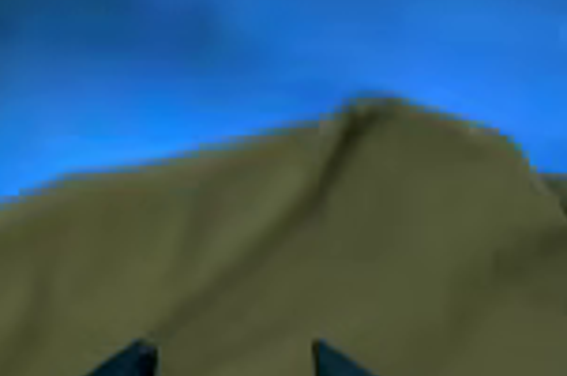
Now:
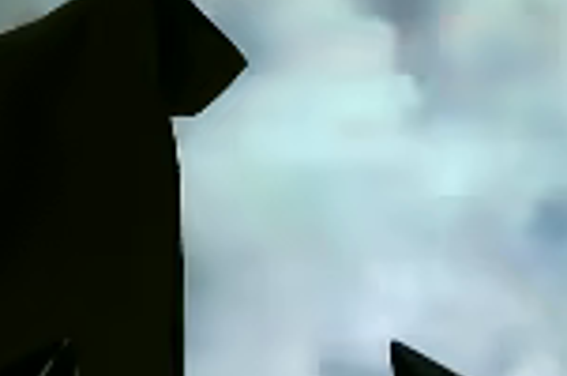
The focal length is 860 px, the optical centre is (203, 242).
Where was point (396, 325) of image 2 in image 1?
out of view
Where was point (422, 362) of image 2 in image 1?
on the gripper
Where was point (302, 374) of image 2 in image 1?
out of view
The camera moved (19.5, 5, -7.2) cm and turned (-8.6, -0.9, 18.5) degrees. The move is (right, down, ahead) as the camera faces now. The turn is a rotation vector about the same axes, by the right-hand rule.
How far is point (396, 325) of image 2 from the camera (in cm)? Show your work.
Same point in image 1: out of view, so can't triangulate
Depth ≈ 39.7 cm
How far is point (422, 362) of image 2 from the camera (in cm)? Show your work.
Same point in image 1: it moves with the camera, so can't triangulate
Depth ≈ 15.5 cm
